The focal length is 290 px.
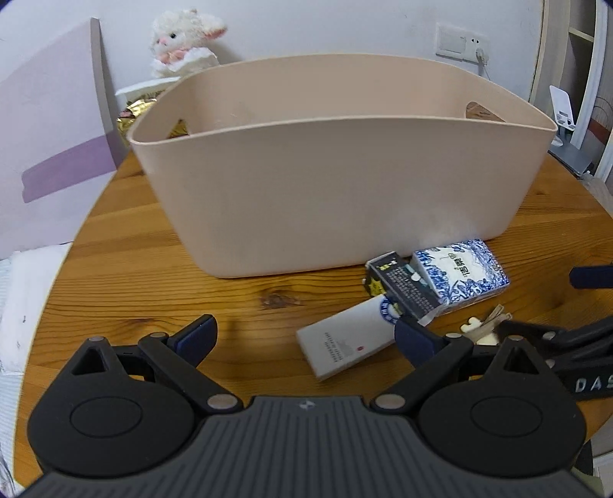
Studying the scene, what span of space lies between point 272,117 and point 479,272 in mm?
258

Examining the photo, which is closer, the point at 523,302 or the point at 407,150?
the point at 407,150

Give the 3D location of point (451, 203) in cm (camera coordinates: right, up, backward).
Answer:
(8.9, 2.8, -16.1)

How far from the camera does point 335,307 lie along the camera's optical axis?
0.617ft

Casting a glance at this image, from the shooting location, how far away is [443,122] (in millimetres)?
115

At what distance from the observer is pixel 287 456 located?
0.043 meters

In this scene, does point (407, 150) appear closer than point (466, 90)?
Yes

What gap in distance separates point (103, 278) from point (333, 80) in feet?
1.012

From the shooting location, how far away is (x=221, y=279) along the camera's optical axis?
208 mm

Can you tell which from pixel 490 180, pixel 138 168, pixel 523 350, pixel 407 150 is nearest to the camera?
pixel 523 350

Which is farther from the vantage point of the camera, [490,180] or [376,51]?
[376,51]

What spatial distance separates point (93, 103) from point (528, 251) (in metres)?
0.775

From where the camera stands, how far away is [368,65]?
0.873 feet

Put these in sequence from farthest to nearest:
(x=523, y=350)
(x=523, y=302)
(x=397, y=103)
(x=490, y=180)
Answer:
1. (x=397, y=103)
2. (x=523, y=302)
3. (x=490, y=180)
4. (x=523, y=350)

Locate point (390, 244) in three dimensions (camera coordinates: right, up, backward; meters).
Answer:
(0.054, 0.003, -0.182)

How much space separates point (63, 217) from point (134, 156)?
436 millimetres

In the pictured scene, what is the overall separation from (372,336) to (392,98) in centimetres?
27.2

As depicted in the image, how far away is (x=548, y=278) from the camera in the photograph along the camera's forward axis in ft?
0.617

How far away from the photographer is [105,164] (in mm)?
515

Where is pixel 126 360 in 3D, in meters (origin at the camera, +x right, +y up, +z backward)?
(-0.064, -0.040, -0.081)

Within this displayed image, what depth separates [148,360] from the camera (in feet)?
0.257

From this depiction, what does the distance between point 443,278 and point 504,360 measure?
0.106m

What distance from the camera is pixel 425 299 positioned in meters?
0.159
